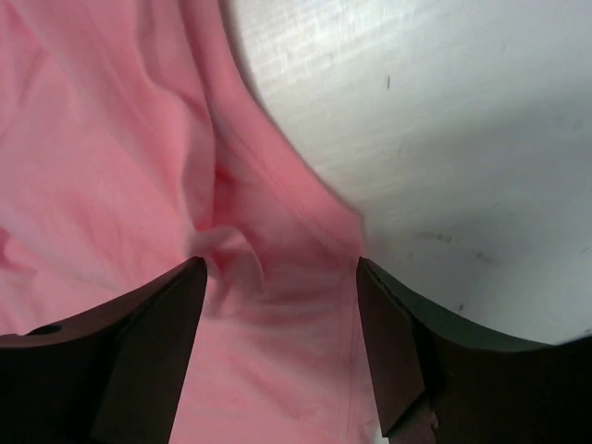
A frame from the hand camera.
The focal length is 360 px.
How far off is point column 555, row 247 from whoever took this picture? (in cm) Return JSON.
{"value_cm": 14.1}

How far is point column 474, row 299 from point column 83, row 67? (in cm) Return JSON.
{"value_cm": 18.6}

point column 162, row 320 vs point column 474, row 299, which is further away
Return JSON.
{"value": "point column 474, row 299"}

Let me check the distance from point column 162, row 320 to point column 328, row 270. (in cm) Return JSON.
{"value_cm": 8.4}

